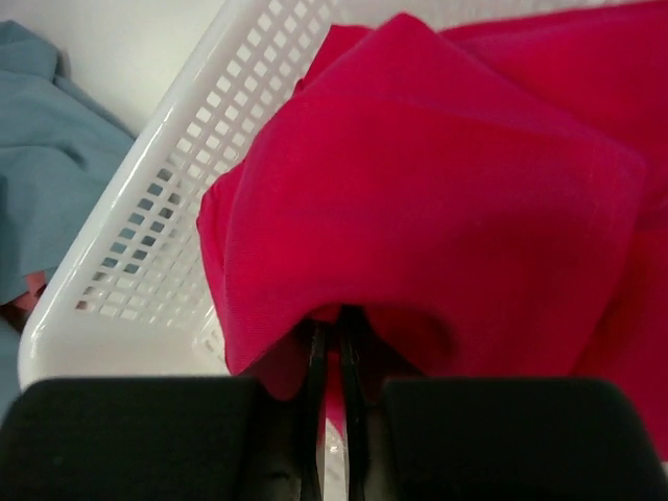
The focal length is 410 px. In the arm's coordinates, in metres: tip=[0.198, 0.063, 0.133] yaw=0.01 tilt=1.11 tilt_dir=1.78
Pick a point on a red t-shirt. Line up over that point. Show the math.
Red t-shirt: at (438, 176)
Going straight down, the gripper lands at: (333, 308)
Error right in the picture: about 0.041 m
Error up in the picture: about 0.043 m
Picture right, in the arm's axes = (cos(yaw), sin(yaw)) = (cos(0.01), sin(0.01)) = (1.000, 0.010)
Picture up, in the arm's axes = (-sin(yaw), cos(yaw)) = (-0.010, 1.000)
Move = error right * picture right + error up * picture up = 0.041 * (1.000, 0.010) + 0.043 * (-0.010, 1.000) = (0.041, 0.043) m
New position = tip + move = (0.198, 0.063) + (0.041, 0.043) = (0.239, 0.106) m
Length of the move = sqrt(0.041^2 + 0.043^2) = 0.059 m
Lined up before the move (within 0.02 m)? 0.059 >= 0.02, so no
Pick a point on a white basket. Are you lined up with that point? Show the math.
White basket: at (136, 239)
Going straight down, the gripper lands at: (333, 308)
Error right in the picture: about -0.146 m
Error up in the picture: about 0.049 m
Picture right, in the arm's axes = (cos(yaw), sin(yaw)) = (cos(0.01), sin(0.01)) = (1.000, 0.010)
Picture up, in the arm's axes = (-sin(yaw), cos(yaw)) = (-0.010, 1.000)
Move = error right * picture right + error up * picture up = -0.146 * (1.000, 0.010) + 0.049 * (-0.010, 1.000) = (-0.146, 0.048) m
New position = tip + move = (0.198, 0.063) + (-0.146, 0.048) = (0.052, 0.111) m
Length of the move = sqrt((-0.146)^2 + 0.048^2) = 0.154 m
Lined up (within 0.02 m)? 0.154 >= 0.02, so no
